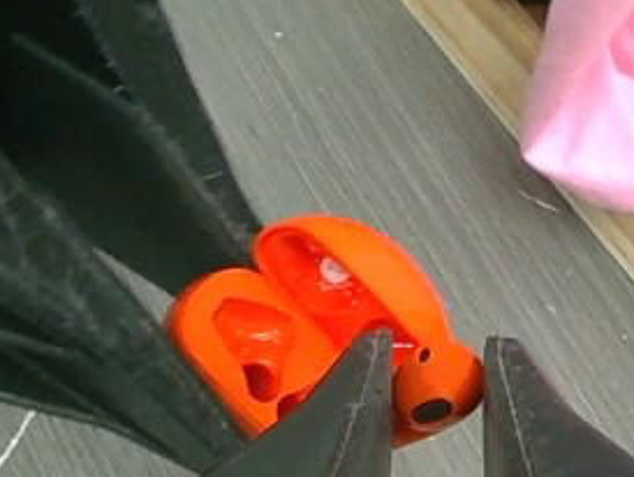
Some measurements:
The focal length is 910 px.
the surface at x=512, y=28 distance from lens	44.9 cm.
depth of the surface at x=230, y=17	47.0 cm.
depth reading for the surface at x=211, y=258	18.0 cm.
